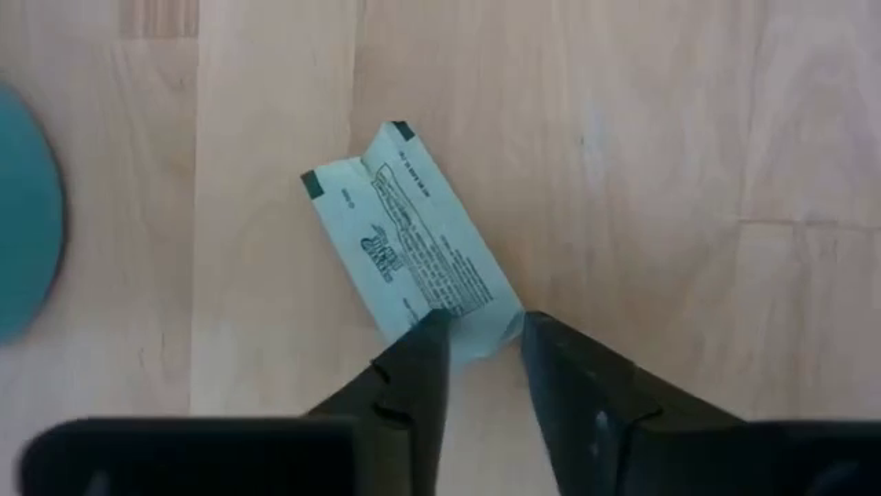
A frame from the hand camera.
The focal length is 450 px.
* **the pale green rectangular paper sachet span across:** 3 cm
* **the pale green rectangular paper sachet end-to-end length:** 5 cm
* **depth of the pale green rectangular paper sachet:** 9 cm
